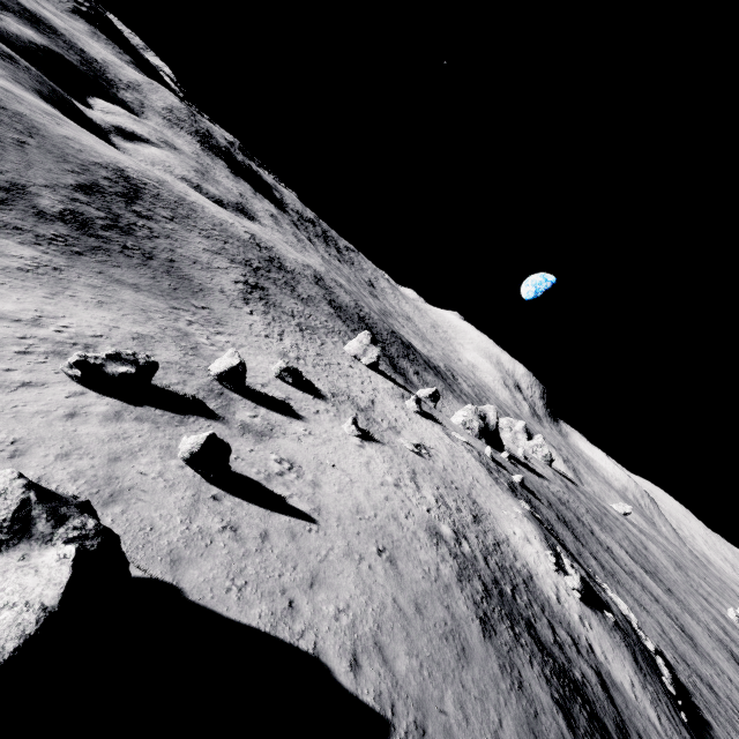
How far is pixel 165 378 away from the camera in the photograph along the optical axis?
19016 mm

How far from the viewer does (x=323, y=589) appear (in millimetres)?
10617

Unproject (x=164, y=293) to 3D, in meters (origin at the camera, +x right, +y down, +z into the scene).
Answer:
(-18.82, -6.95, 33.94)

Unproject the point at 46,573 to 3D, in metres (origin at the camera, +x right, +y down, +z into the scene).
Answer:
(-4.39, 2.78, 5.03)

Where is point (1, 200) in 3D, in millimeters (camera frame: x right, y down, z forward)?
(-26407, -12146, 26531)

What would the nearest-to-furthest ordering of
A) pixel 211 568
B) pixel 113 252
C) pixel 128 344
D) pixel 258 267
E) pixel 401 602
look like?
pixel 211 568, pixel 401 602, pixel 128 344, pixel 113 252, pixel 258 267

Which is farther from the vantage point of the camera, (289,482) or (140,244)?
(140,244)

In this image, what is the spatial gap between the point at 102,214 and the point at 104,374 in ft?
105

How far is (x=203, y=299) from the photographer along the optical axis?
129ft

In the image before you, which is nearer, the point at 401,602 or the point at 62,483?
the point at 62,483

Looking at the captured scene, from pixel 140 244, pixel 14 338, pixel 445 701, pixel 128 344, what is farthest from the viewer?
pixel 140 244

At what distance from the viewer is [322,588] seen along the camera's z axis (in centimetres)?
1063

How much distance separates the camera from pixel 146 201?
48.9m

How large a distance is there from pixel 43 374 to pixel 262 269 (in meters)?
54.8

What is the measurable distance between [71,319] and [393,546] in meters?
19.8

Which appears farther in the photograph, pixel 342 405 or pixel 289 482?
pixel 342 405

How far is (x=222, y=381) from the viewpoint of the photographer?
22.4m

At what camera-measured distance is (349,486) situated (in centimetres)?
1855

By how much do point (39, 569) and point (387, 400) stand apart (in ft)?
139

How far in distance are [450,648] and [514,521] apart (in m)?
21.3

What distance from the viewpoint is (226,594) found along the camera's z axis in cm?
862

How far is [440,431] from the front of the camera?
4878 centimetres

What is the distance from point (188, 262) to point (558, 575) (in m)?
47.8
